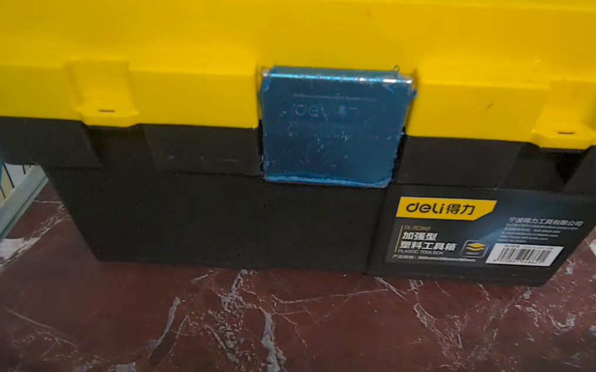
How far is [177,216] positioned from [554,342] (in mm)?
253

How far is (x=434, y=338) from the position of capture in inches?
9.94

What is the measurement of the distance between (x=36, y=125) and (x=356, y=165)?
153 mm

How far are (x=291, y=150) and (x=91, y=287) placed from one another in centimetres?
18.5

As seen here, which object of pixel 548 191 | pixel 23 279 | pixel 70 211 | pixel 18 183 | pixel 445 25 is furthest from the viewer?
pixel 18 183

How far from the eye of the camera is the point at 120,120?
0.18m

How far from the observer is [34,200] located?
1.092ft

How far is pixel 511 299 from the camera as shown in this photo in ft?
0.90

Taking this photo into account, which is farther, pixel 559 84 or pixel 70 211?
pixel 70 211

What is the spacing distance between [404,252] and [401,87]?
0.12 metres

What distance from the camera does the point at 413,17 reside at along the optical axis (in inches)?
6.44

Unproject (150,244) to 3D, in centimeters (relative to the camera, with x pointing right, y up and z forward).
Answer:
(-10.0, -3.8, 26.6)

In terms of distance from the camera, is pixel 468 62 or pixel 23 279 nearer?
pixel 468 62

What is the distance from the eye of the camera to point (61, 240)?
0.30 m

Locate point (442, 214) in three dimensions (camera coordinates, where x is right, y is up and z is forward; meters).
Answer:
(0.084, -0.017, 0.232)

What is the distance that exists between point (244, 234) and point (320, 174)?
0.08m

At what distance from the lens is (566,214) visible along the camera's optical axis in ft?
0.74

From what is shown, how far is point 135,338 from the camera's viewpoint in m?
0.25

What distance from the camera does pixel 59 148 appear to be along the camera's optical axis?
196 mm

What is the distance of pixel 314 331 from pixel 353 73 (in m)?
0.16

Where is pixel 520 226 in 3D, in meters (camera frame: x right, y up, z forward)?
(0.132, -0.023, 0.236)

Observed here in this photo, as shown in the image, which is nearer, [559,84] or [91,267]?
[559,84]

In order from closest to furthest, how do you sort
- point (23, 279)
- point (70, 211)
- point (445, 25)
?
point (445, 25) → point (70, 211) → point (23, 279)
